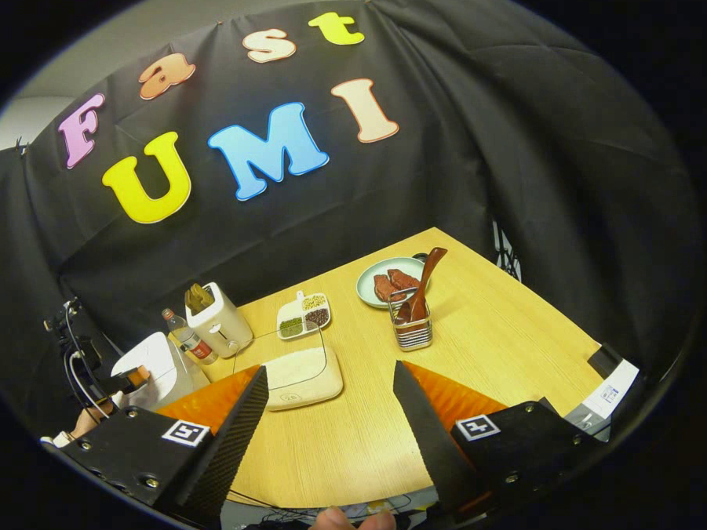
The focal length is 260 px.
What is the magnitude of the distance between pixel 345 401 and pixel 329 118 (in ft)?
3.029

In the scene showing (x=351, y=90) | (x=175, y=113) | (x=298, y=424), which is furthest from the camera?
(x=351, y=90)

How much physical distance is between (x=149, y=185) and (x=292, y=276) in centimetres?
65.0

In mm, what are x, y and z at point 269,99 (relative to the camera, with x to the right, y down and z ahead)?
(-260, -630, 630)

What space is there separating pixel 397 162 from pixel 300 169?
35.5cm

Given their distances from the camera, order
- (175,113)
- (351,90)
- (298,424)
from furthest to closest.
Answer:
1. (351,90)
2. (175,113)
3. (298,424)

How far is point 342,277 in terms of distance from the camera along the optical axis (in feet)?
2.625

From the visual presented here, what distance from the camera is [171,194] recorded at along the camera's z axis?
0.632 meters

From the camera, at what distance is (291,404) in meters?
0.412

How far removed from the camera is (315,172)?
79.0 cm

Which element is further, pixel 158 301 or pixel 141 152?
pixel 158 301

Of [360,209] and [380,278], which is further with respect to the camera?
[360,209]

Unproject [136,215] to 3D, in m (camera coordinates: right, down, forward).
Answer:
(-0.726, -0.194, 0.598)

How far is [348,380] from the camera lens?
1.507 ft

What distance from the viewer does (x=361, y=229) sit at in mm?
925

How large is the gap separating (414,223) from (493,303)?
539 millimetres

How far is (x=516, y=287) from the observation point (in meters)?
0.515

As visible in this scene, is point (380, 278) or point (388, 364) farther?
point (380, 278)

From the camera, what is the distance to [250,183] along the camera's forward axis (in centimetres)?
73.3

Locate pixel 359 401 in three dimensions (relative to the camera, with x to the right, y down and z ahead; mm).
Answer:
(19, 290, 410)

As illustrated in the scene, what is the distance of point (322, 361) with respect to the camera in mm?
494

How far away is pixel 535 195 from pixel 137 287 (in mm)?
1455

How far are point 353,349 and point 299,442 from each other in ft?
0.862
